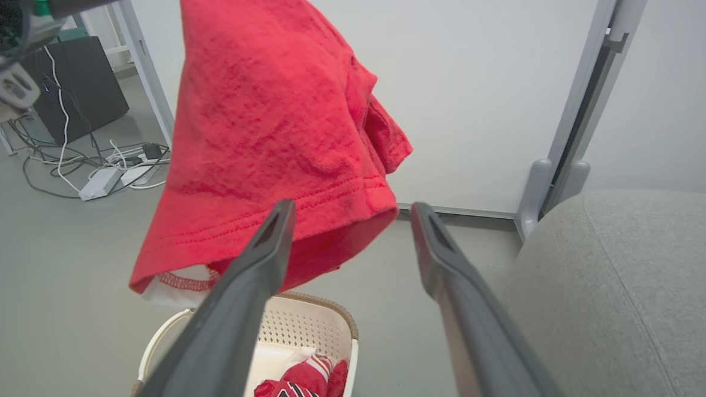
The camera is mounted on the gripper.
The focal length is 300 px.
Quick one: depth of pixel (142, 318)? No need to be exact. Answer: 0.64m.
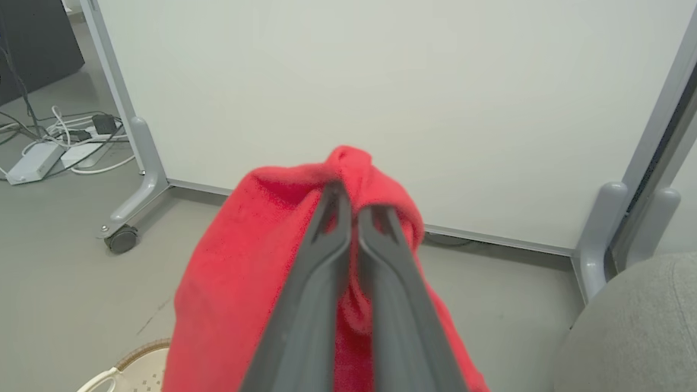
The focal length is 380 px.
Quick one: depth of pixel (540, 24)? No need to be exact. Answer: 0.48m.
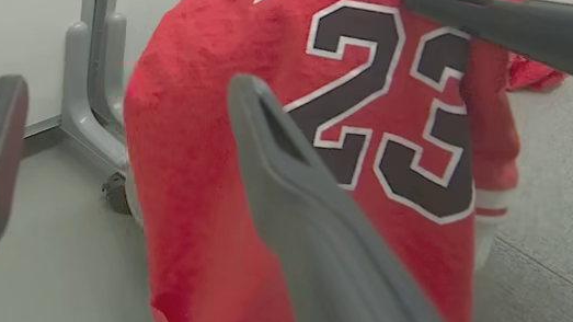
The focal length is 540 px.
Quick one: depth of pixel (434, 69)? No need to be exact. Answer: 0.22m.
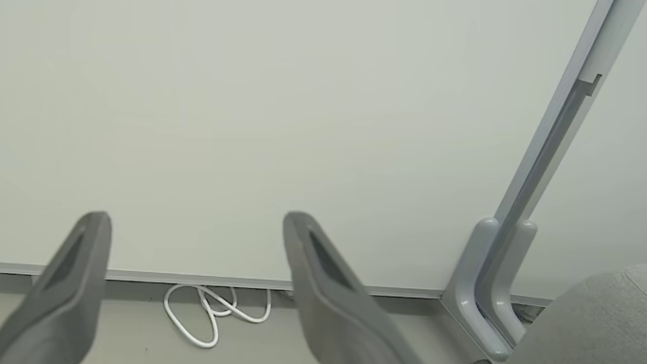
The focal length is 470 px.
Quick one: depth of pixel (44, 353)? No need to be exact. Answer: 0.06m.
